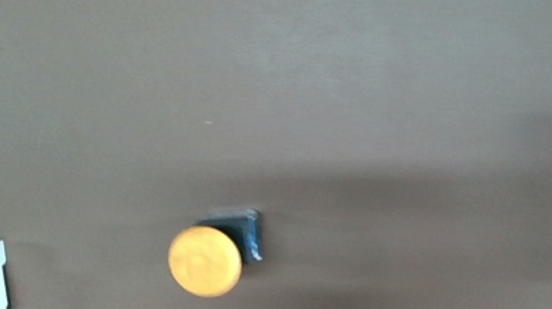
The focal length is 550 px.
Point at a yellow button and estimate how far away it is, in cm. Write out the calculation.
Position in the image: (203, 257)
Edges: (169, 262), (241, 262)
Size in pixels = 241 - 169 = 72 px
Actual size ≈ 4.0 cm
Distance from the camera = focal length · actual size / size in pixels = 550 · 4.0 / 72 = 30.6 cm
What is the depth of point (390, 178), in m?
0.360
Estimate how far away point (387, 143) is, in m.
0.355
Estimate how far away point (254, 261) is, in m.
0.355
